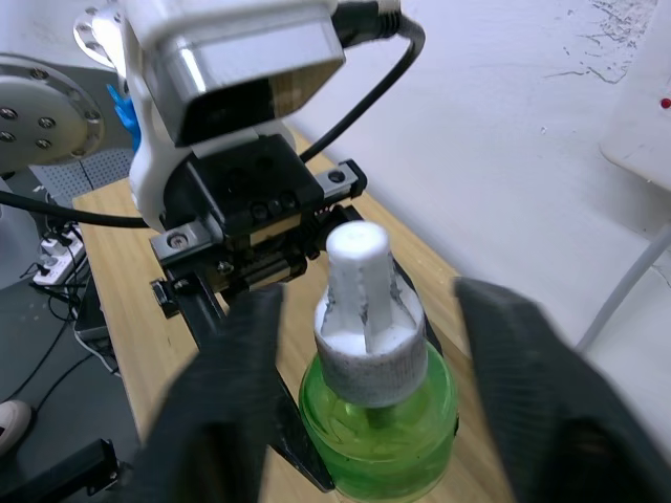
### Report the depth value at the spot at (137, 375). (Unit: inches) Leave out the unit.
12.4

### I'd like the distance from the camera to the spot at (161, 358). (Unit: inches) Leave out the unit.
12.7

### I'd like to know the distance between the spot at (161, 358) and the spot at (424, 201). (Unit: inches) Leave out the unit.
10.9

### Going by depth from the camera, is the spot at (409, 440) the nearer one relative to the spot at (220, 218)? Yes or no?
Yes

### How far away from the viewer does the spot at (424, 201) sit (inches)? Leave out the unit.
16.1

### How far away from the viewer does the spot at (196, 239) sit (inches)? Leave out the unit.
5.2

